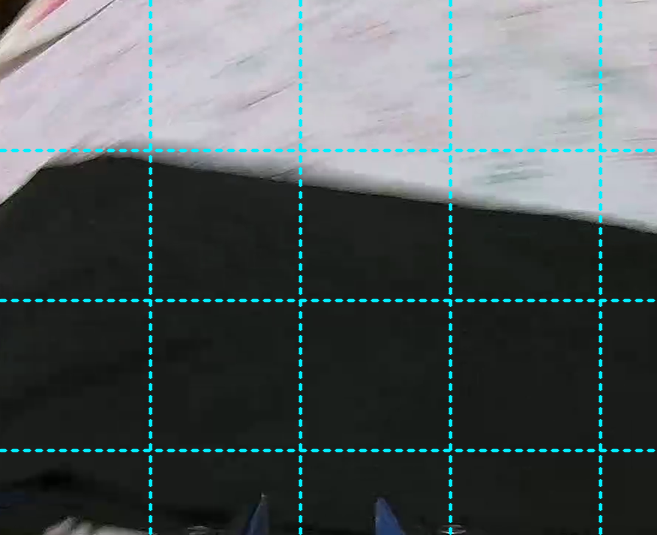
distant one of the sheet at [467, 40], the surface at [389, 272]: The sheet at [467, 40]
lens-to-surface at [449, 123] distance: 31.0cm
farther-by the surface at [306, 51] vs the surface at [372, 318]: 14.1cm
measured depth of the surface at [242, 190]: 30.0cm
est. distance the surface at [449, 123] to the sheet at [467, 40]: 8.4cm
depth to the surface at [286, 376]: 23.7cm
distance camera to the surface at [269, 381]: 23.8cm
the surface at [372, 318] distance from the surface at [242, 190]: 11.0cm
